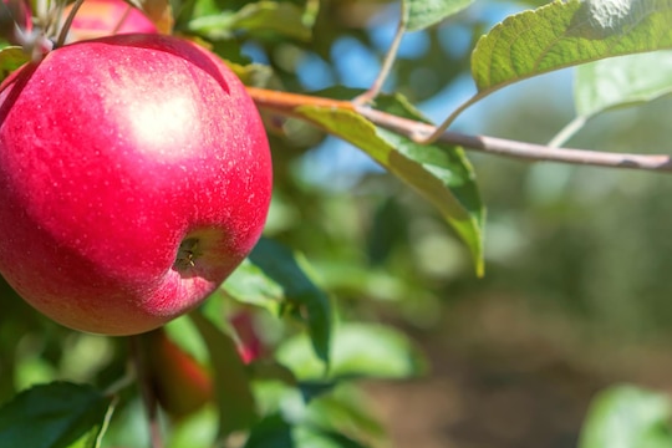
What's the distance from my viewpoint to the spot at (102, 218)? Answer in centimetres. Reply in plain English.

Roughly 30.7 cm from the viewpoint.

Quick one: how much further out is the leaf stem at (386, 62) than the ripe red apple at (120, 179)? Answer in centimetres. Reply in plain English.

8.0 cm behind.

Distance from the leaf stem at (386, 62) to the ripe red apple at (120, 179)? Answer in centimetres. Reply in plain English.

Around 11.2 cm, point to point.

I'm trying to figure out if the spot at (209, 326) or the spot at (147, 88) is closer to the camera. Which? Reply in plain English.

The spot at (147, 88) is closer.

Find the distance between the spot at (14, 227) and the camera. Answer in centimetres. Reply in plain English.

Approximately 31.1 cm.

depth of the green leaf at (416, 166)
Answer in centimetres. Reply in plain English.

Roughly 35.4 cm.

